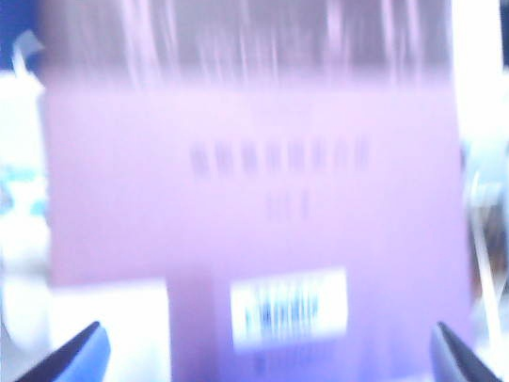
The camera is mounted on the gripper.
Operator: Can you confirm the purple book cover at (x=254, y=167) lies to the right of the end effector? Yes or no?
Robot: no
Operator: How far should the end effector advance along its axis to be level with the purple book cover at (x=254, y=167)?
Robot: Around 6.3 centimeters to go.
Operator: In the picture from the camera on the wrist, what's the up/down difference between the purple book cover at (x=254, y=167) and the gripper's direction line?
Robot: Offset is 0.4 centimeters up.
